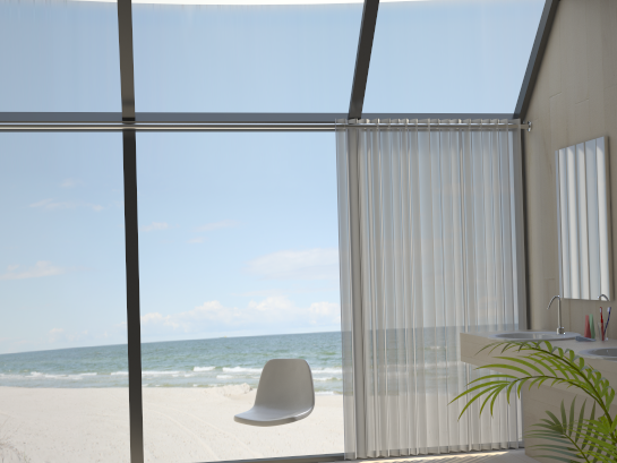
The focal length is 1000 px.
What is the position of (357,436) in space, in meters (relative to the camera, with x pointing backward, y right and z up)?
(-6.11, 0.30, -1.26)

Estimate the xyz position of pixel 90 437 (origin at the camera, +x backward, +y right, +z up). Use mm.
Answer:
(-15862, -3424, -3238)

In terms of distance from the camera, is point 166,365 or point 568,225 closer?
point 568,225

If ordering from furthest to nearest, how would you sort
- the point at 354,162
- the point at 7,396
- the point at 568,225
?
the point at 7,396 → the point at 354,162 → the point at 568,225

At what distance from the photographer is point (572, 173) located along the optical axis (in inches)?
222

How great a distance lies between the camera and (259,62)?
16502mm

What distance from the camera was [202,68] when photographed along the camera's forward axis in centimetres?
1642

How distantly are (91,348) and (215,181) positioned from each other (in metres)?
3.29

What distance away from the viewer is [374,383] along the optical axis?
240 inches

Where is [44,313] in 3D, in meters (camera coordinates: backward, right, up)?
(-15.73, -4.08, -1.27)

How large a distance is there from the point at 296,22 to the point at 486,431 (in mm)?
11426

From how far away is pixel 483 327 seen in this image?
6215mm

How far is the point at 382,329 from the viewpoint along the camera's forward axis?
20.0 feet

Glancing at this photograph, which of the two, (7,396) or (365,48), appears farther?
(7,396)

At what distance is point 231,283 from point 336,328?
1865 millimetres

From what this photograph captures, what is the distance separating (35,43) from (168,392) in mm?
5860

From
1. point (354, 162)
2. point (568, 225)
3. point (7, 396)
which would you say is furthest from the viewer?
point (7, 396)

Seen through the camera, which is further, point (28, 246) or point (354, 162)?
point (28, 246)

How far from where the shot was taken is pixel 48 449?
15657 mm

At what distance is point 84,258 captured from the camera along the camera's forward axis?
16.0 meters

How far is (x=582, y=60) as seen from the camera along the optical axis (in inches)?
218

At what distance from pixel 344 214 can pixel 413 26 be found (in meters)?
11.0

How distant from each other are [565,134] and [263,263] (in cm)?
1089
